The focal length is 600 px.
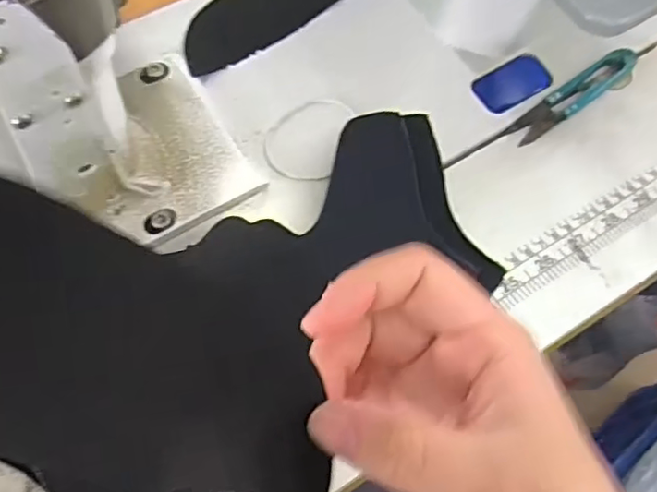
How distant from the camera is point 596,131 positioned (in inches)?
15.45

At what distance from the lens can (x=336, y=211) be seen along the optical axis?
31.9 cm

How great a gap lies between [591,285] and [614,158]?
0.298ft

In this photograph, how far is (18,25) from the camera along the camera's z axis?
18.8cm

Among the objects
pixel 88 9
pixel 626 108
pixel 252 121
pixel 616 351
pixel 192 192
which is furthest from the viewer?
pixel 616 351

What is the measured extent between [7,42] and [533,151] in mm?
294

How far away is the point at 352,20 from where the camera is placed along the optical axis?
399 millimetres

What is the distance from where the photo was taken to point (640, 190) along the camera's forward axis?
37.1 centimetres

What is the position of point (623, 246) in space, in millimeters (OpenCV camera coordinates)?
(164, 2, 352)

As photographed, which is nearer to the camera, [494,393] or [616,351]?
[494,393]

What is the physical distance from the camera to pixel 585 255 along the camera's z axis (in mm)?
347

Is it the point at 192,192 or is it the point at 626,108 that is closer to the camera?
the point at 192,192

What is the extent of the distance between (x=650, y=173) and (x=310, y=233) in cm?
21.3

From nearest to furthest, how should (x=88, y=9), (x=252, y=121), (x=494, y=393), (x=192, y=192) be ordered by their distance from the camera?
(x=494, y=393) → (x=88, y=9) → (x=192, y=192) → (x=252, y=121)

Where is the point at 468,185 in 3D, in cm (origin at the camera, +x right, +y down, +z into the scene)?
(8.1, -3.4, 36.4)

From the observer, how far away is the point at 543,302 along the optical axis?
12.86 inches

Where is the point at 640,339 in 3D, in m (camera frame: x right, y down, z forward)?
(0.371, 0.115, 0.740)

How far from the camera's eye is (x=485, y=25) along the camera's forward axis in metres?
0.387

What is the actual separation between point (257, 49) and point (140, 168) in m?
0.121

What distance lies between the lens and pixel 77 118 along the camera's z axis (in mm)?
238

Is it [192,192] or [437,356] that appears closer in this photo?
[437,356]

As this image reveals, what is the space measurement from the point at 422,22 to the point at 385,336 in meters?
0.270

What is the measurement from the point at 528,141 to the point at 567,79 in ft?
0.194
